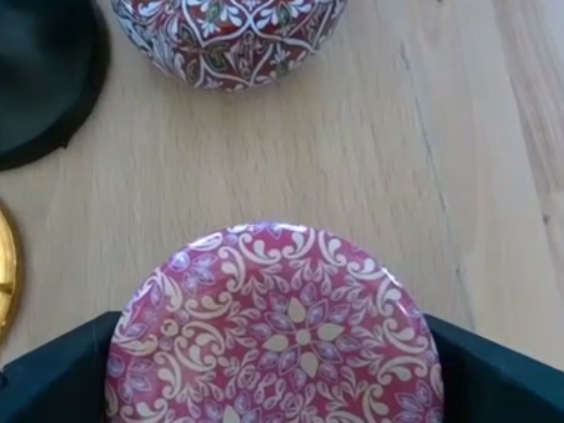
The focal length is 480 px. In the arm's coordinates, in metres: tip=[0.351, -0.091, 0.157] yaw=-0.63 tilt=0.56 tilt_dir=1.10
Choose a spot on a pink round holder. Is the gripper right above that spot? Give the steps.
Pink round holder: pixel (274, 367)
Spot straight below the gripper: (264, 333)
Error right in the image ≈ 0.002 m
Error up in the image ≈ -0.007 m
Image right, in the arm's axes = (cos(yaw), sin(yaw)) = (cos(-0.63), sin(-0.63)) = (0.808, -0.589)
Image up, in the arm's axes = (-sin(yaw), cos(yaw)) = (0.589, 0.808)
Move = error right * image right + error up * image up = 0.002 * (0.808, -0.589) + (-0.007) * (0.589, 0.808) = (-0.003, -0.007) m
Goal = tip + move = (0.351, -0.091) + (-0.003, -0.007) = (0.348, -0.098) m
Distance to move = sqrt((-0.003)^2 + (-0.007)^2) = 0.008 m
Lined up (within 0.02 m)? 0.008 < 0.02, so yes
